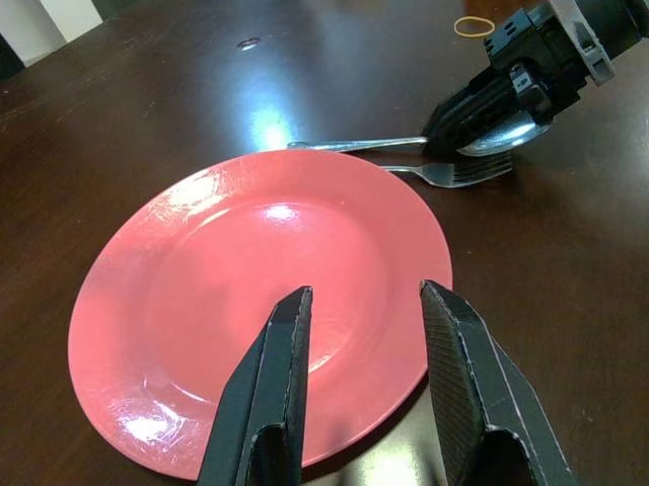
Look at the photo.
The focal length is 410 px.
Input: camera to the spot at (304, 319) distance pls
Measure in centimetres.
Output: Roughly 9.3 centimetres.
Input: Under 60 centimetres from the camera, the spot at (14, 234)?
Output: Yes
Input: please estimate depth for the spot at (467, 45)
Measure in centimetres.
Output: The depth is 39.9 centimetres.
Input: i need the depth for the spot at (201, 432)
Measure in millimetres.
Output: I'd estimate 188 millimetres.
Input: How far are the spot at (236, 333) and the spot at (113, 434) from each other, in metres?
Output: My estimate is 0.074 metres.
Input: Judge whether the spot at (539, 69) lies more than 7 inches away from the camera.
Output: Yes
